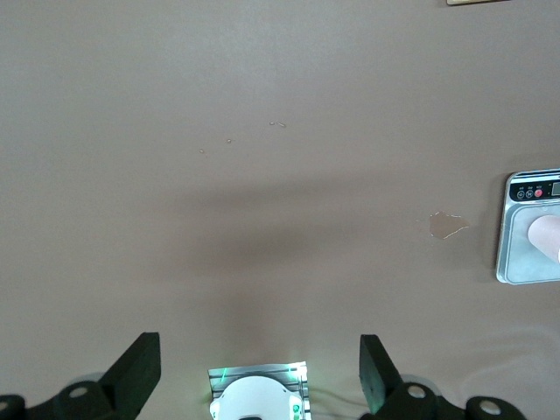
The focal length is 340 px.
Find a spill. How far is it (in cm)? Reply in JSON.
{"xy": [446, 225], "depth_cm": 58.9}
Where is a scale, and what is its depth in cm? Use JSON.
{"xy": [529, 236], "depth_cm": 55.3}
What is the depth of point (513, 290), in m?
0.633
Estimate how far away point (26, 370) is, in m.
0.658
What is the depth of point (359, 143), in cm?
54.0
